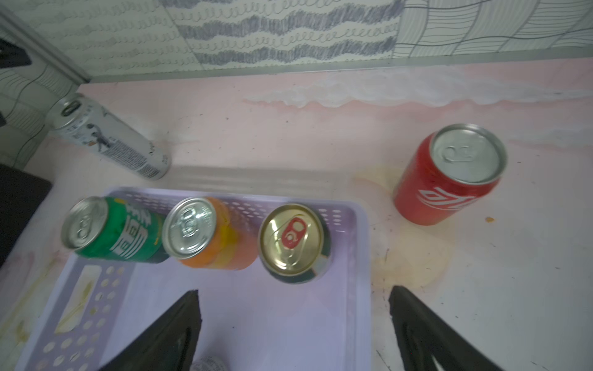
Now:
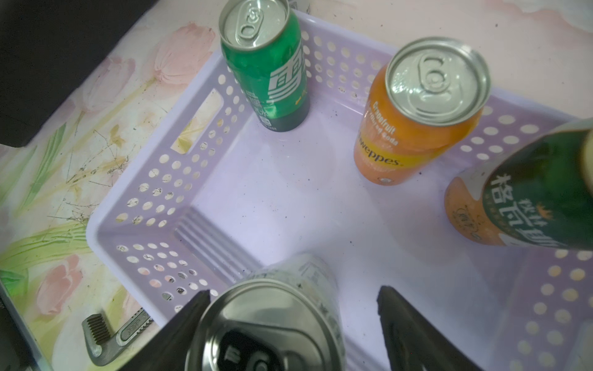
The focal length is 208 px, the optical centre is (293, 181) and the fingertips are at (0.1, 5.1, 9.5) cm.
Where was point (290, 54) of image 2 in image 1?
[121, 229]
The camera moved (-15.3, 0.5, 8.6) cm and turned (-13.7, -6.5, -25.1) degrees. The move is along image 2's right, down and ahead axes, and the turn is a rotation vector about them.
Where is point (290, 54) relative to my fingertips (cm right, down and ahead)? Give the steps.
Same point in image 1: (121, 229)
Lens distortion: small
Corrected for the turn = (121, 229) rotated by (13.7, 6.5, 25.1) degrees = (161, 111)
Disparity in x = 161 - 290 = -129 px
Pixels from centre = 161 - 293 = -132 px
Depth = (focal length * move right - pixels from centre * move ahead) / disparity = (208 * (-15.3) - (-132) * 8.6) / (-129) = (-3182.4 - (-1135.2)) / (-129) = -2047.2 / (-129) = 15.9 cm
Right of the camera ~ -0.2 cm
Down from the camera ~ -9.1 cm
From the fingertips = (right, down, depth) - fingertips = (-0.2, -9.1, 15.9) - (0.1, 5.1, 9.5) = (-0.3, -14.2, 6.4) cm
Would closing now pinch that exact spot? no
